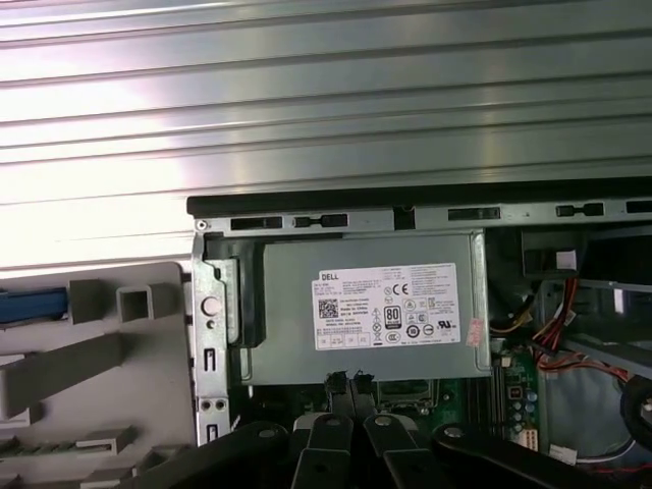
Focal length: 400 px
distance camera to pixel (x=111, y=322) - 37 centimetres
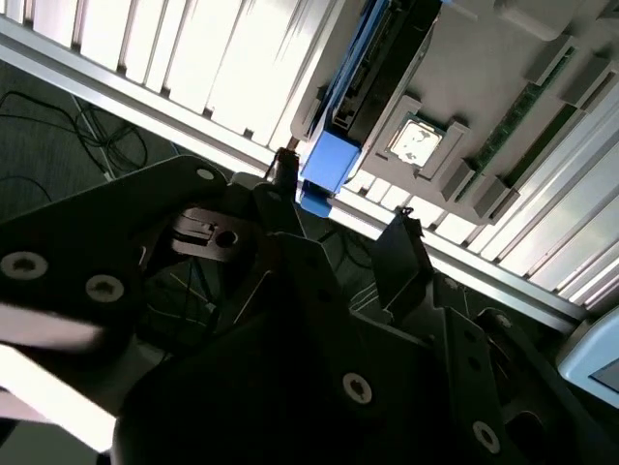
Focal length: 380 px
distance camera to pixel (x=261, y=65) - 31 centimetres
